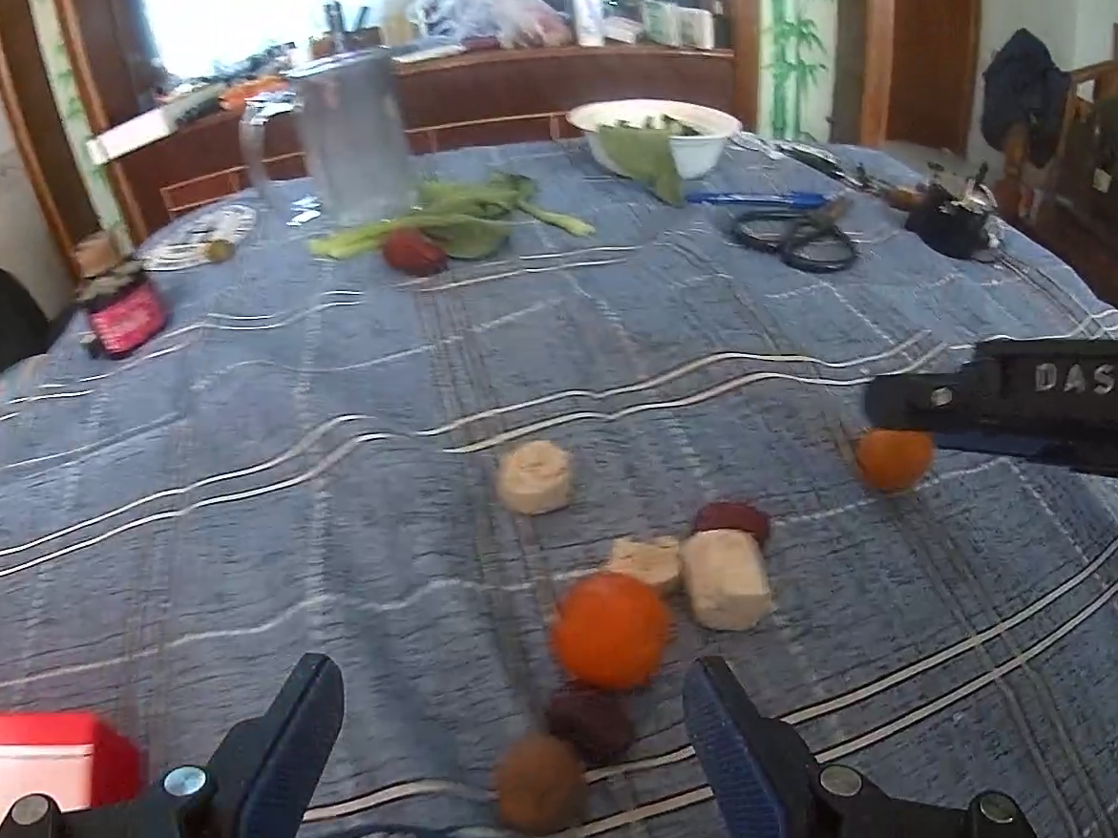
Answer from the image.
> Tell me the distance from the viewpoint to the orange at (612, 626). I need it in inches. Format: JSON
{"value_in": 6}
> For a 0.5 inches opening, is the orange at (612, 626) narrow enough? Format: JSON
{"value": false}
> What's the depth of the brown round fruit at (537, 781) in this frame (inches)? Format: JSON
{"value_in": 5}
